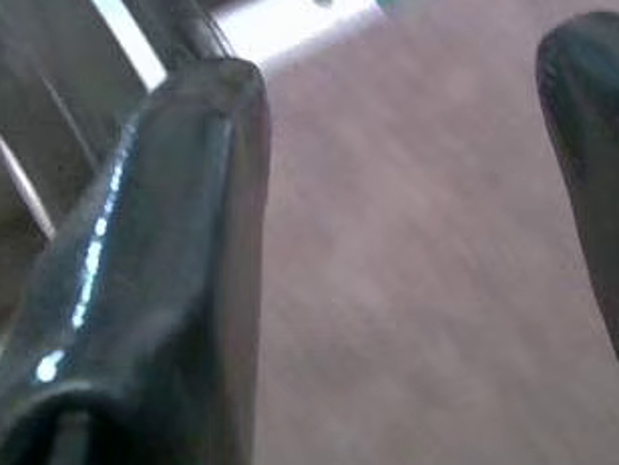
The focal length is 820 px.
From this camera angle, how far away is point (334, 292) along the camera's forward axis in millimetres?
244

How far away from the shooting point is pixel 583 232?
0.311ft

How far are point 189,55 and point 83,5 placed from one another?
61 mm

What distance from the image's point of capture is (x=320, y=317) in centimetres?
24.3

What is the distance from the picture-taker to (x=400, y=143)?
0.855 ft

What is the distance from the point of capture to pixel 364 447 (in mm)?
232

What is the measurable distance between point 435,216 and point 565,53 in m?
0.159

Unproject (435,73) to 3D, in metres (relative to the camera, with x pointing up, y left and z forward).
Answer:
(0.055, -0.043, 0.274)

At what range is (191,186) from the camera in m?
0.067

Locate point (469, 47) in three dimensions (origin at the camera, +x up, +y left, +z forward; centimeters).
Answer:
(6.5, -5.6, 27.8)

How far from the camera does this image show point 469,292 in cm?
23.8

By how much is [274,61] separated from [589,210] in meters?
0.236

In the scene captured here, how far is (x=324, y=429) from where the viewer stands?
236 millimetres

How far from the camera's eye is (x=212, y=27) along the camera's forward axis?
45.2 cm

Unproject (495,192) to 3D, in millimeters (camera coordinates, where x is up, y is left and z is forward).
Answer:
(13, -57, 247)

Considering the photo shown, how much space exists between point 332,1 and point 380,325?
37.4 cm
